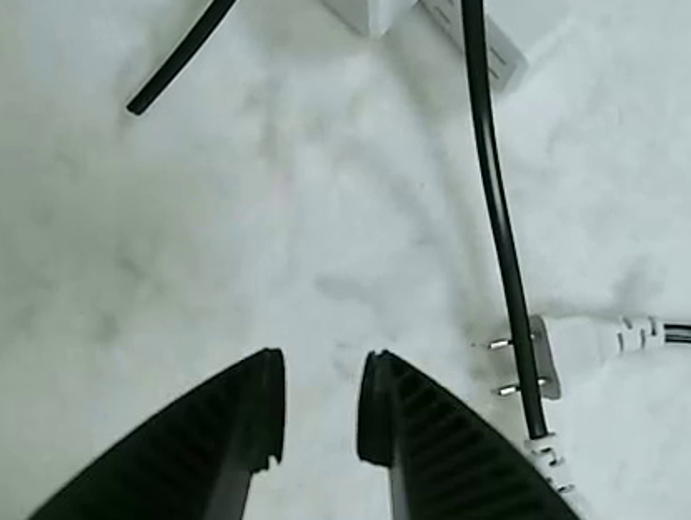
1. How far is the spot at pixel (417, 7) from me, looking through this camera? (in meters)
Approximately 0.23m
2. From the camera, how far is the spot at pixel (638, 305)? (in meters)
Approximately 0.22m
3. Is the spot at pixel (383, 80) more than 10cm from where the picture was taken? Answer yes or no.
Yes
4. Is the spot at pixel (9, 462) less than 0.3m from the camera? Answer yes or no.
Yes
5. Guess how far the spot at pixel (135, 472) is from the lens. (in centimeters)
Approximately 10cm
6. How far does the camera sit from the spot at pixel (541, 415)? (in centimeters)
Approximately 20cm
